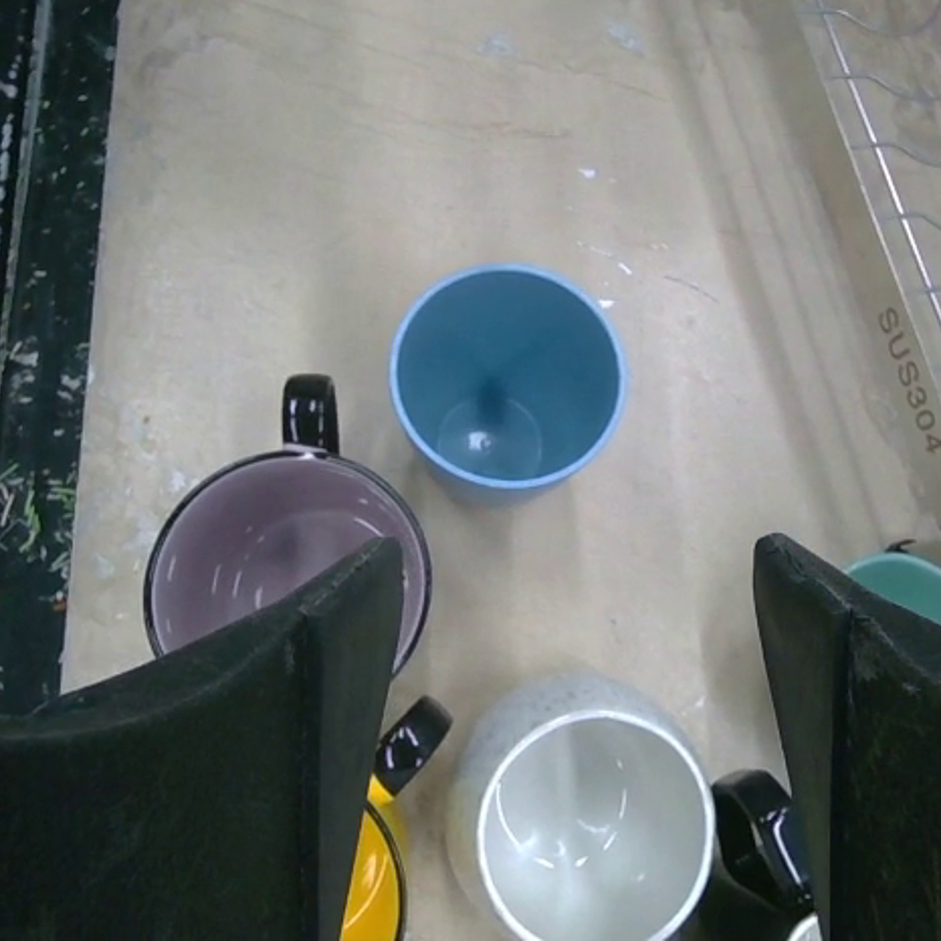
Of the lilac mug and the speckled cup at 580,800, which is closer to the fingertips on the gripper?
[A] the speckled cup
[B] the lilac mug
B
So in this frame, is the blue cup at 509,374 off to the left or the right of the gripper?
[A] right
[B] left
B
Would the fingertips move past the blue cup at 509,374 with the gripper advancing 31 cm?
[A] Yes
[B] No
A
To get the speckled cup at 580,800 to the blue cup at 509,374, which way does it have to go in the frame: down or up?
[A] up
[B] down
A
